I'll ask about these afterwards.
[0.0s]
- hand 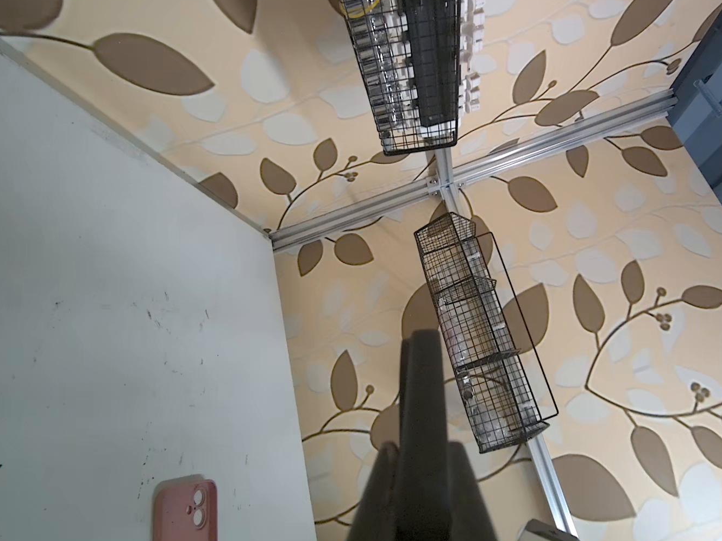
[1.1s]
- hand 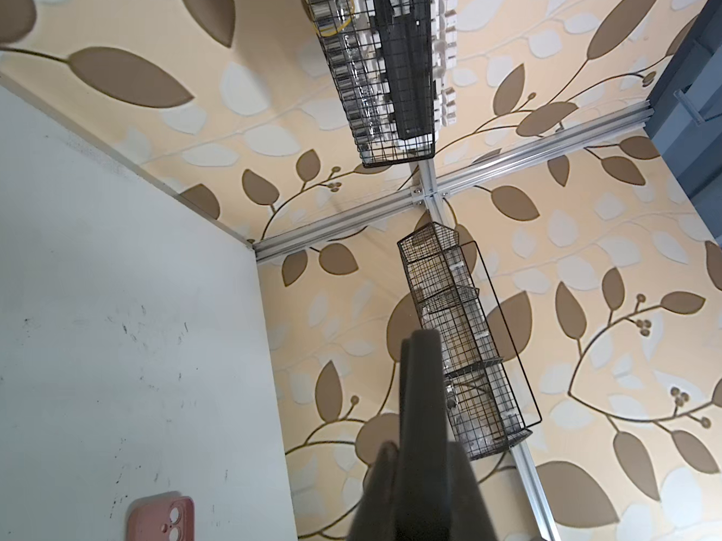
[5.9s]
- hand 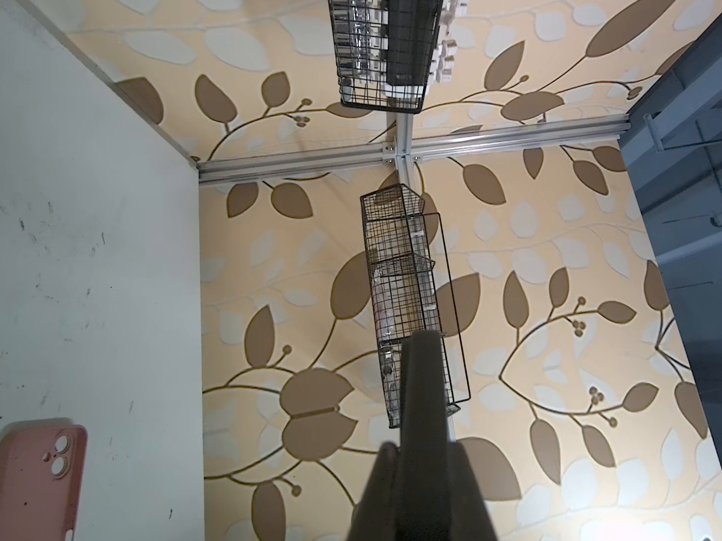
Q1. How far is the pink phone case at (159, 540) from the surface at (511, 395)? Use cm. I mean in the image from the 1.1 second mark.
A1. 53.2

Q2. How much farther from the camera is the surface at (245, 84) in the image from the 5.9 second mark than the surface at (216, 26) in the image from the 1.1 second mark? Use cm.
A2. 16.3

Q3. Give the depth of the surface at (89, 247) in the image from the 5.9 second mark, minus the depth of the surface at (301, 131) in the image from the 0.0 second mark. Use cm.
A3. -13.6

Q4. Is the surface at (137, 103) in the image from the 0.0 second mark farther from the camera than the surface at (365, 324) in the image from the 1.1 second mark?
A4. no

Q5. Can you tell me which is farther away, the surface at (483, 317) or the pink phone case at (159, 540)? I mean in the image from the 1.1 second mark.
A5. surface at (483, 317)

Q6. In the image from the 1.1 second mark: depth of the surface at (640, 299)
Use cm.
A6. 64.7

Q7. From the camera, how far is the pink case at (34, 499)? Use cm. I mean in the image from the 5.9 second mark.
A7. 37.8

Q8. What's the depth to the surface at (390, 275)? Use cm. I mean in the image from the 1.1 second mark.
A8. 81.5

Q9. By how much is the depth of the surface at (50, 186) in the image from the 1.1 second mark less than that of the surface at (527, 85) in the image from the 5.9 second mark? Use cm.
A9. 20.1

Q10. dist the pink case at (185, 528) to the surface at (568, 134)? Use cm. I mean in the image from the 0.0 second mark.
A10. 89.8

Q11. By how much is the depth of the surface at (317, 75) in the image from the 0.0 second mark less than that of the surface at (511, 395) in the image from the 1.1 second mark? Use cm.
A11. 12.2

